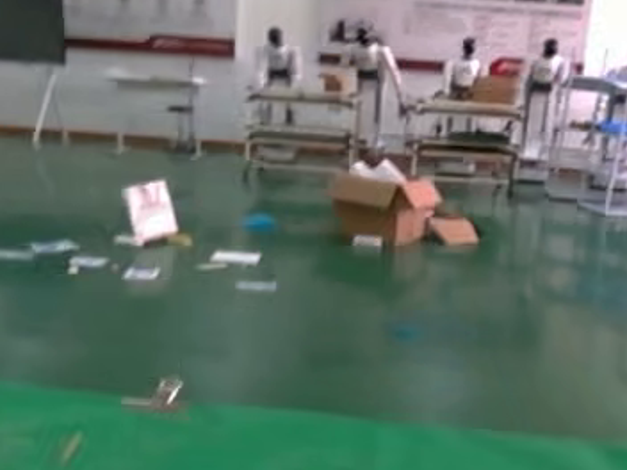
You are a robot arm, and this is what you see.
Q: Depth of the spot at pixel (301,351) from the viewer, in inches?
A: It's 113.8 in away.
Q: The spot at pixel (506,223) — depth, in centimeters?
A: Close to 554.7 cm.
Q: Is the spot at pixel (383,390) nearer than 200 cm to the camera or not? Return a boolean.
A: false
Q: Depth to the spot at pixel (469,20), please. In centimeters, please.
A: 760.1 cm or so.
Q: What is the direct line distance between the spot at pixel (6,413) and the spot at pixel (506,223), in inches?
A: Around 203.2 in.
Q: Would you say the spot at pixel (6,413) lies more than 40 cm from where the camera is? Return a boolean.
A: true
